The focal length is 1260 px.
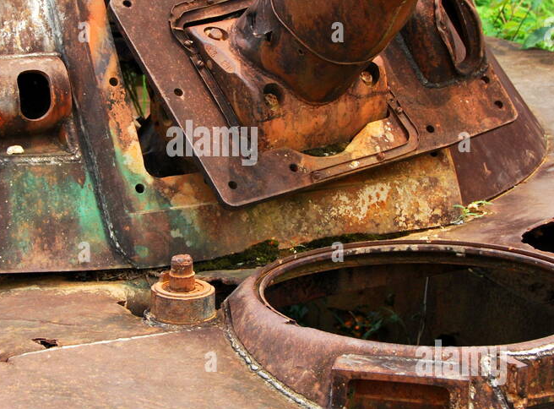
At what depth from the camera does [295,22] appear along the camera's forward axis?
3.37 meters

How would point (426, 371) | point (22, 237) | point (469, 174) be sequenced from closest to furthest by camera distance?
point (426, 371)
point (22, 237)
point (469, 174)

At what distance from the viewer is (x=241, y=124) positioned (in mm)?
3570

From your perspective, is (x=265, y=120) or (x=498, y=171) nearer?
(x=265, y=120)

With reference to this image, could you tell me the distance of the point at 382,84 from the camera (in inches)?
149

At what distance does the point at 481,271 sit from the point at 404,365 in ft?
3.19

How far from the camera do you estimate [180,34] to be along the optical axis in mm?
3662

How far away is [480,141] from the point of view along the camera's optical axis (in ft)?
13.8

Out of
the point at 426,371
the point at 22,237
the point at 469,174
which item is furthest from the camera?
the point at 469,174

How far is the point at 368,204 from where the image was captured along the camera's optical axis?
12.5 feet

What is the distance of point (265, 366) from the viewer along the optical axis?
2904mm

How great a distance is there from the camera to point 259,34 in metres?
3.55

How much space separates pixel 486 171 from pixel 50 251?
1.51m

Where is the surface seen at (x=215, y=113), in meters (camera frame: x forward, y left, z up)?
(3.57, 0.17, 0.26)

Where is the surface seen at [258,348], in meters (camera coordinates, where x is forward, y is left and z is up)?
(2.95, 0.04, -0.34)

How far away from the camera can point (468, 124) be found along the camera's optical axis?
13.0ft

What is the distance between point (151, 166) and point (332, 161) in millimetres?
577

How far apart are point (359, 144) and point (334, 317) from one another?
790 mm

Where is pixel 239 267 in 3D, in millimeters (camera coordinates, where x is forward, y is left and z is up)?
(3606, 108, -180)

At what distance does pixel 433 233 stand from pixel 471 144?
1.47 feet

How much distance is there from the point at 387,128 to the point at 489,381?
1.29m

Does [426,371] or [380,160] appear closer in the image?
[426,371]

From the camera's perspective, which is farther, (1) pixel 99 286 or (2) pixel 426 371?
(1) pixel 99 286
